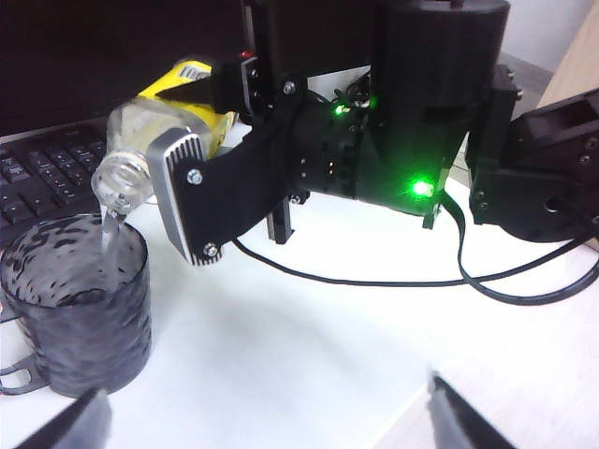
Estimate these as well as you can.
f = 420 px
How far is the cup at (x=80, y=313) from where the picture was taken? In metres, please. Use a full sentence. The photo places the cup at (x=80, y=313) at a depth of 0.226 m.
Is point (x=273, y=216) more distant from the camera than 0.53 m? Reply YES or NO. NO
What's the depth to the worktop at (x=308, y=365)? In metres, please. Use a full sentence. Relative to the camera, the worktop at (x=308, y=365) sits at a depth of 0.327 m.
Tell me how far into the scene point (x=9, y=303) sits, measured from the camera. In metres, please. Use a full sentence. Point (x=9, y=303) lies at roughly 0.226 m from the camera.
